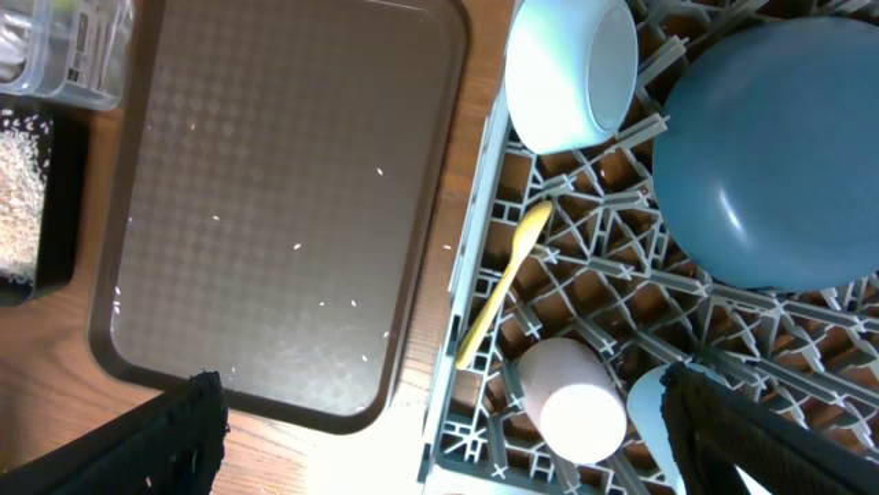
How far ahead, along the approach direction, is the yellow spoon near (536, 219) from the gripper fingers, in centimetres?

26.5cm

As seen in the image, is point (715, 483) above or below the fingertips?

Below

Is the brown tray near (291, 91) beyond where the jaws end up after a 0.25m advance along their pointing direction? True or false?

True

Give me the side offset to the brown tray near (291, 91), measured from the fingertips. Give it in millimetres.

Left by 134mm

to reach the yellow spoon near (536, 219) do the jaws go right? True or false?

True

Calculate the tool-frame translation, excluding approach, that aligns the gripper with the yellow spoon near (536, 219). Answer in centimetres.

Right by 8.0cm, then down by 5.9cm

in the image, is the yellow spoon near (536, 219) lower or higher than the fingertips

Higher

